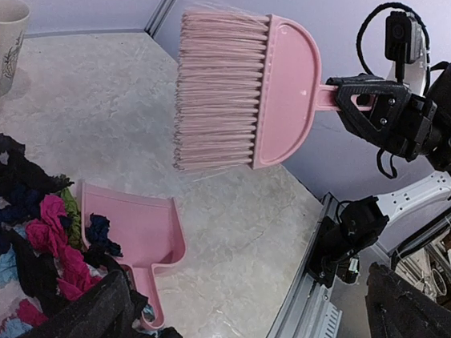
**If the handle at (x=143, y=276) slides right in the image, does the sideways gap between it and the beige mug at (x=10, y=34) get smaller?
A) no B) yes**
A

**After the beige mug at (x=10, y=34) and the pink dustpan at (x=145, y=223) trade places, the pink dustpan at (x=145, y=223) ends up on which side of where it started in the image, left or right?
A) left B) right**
A

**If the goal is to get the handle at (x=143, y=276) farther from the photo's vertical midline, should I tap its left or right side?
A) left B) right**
B

